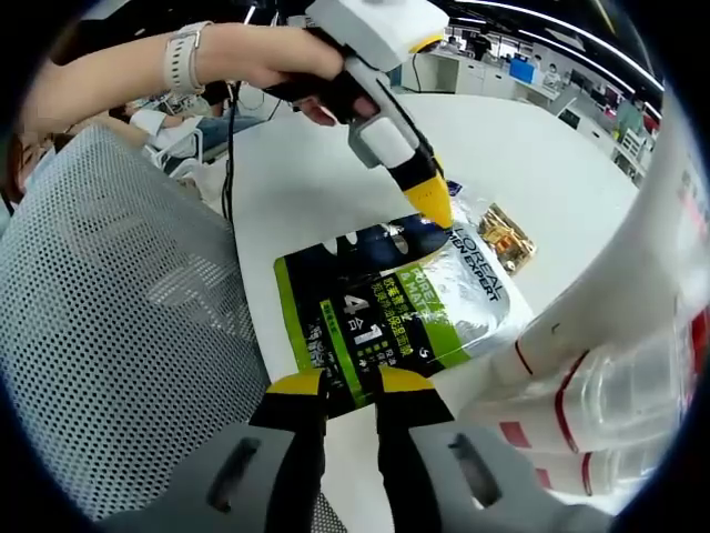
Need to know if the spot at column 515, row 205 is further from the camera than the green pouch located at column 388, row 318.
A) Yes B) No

A)

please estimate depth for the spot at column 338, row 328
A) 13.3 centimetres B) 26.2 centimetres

A)

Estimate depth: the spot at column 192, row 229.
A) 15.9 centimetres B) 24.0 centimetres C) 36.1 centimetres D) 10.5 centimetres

A)

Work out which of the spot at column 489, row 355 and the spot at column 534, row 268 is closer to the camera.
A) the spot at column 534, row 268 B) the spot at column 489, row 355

B)

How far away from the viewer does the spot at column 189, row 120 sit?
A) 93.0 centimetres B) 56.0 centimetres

A)

